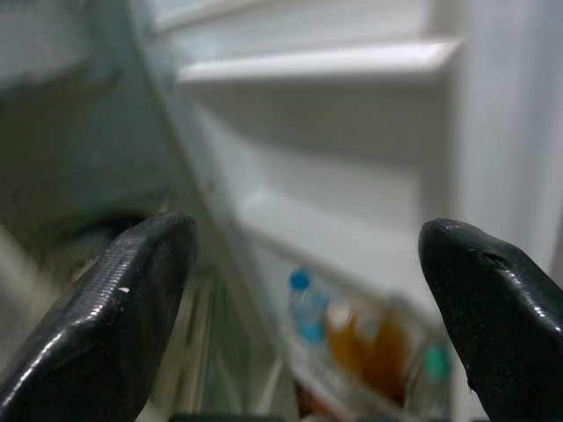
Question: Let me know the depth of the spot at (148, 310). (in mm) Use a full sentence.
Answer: The camera is separated from the spot at (148, 310) by 68 mm.

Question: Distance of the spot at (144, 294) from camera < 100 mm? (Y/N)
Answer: Y

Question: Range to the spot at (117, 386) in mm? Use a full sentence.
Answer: The range from the camera to the spot at (117, 386) is 61 mm.

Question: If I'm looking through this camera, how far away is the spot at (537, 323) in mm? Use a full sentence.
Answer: In camera coordinates, the spot at (537, 323) has a depth of 61 mm.

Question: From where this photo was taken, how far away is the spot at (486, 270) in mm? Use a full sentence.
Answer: From the viewpoint of this photo, the spot at (486, 270) is 69 mm away.

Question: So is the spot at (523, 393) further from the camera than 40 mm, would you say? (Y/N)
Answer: Y

